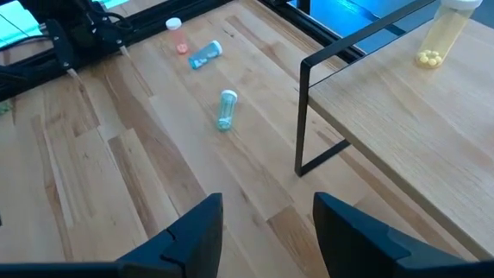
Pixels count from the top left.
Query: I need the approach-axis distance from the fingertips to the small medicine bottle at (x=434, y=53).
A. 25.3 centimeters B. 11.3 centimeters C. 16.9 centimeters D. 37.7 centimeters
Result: C
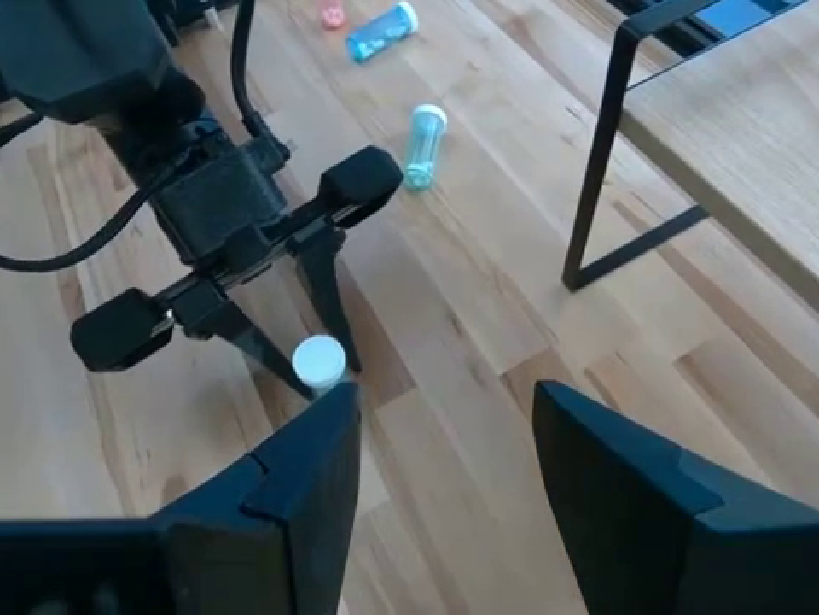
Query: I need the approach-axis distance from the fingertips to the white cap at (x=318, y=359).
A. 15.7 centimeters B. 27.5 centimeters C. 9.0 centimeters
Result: A
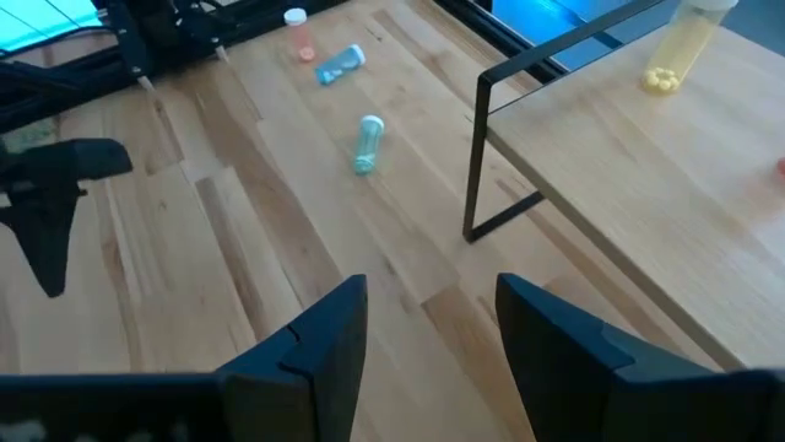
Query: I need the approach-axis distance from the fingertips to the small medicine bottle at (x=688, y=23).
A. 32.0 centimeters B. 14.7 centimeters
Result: B
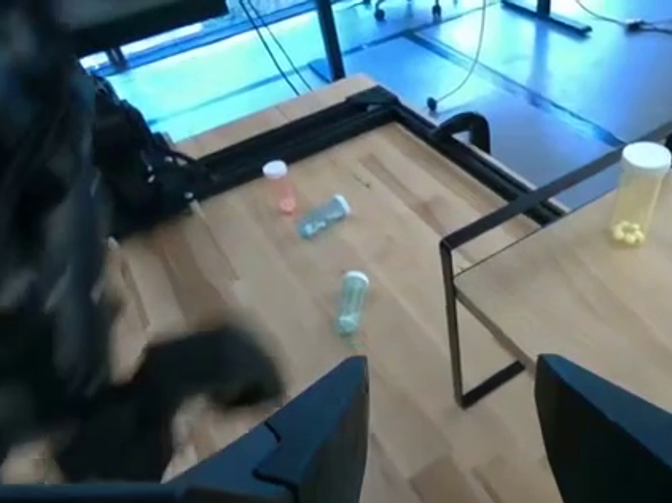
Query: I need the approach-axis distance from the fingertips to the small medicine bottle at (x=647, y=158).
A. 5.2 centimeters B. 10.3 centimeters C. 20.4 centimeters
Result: C
